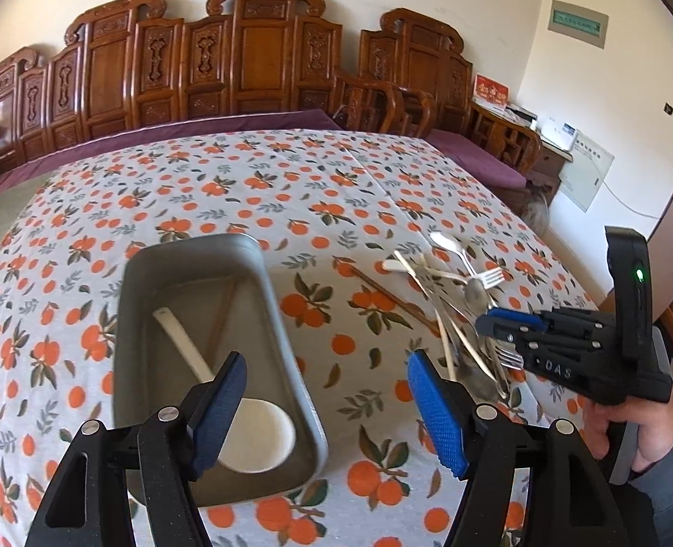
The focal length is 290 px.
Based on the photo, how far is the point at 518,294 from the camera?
0.339 meters

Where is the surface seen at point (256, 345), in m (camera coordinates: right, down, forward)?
(-0.067, 0.060, 0.232)

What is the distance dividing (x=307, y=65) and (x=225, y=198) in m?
1.059

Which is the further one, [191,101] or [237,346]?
[191,101]

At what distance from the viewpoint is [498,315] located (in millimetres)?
228

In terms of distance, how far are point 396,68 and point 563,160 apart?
44.76 inches

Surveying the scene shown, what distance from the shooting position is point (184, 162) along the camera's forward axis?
45.3cm

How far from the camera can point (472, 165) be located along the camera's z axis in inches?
37.99

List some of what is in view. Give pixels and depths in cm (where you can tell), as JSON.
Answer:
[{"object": "white ladle", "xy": [253, 437], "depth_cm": 15.6}, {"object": "brown chopstick", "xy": [222, 314], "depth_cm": 24.6}, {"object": "grey metal tray", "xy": [273, 310]}]

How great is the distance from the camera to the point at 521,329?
0.193 m

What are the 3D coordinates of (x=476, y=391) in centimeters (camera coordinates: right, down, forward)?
(13.0, 10.8, 22.9)

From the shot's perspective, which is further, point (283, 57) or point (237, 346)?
point (283, 57)

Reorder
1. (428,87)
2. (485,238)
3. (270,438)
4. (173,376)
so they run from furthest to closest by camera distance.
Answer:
(428,87) > (485,238) > (173,376) > (270,438)

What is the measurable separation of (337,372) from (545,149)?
168.6 centimetres

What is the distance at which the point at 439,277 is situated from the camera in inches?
13.15

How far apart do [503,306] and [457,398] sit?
28.7 centimetres

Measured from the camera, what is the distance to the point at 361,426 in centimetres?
19.7

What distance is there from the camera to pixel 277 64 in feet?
3.299
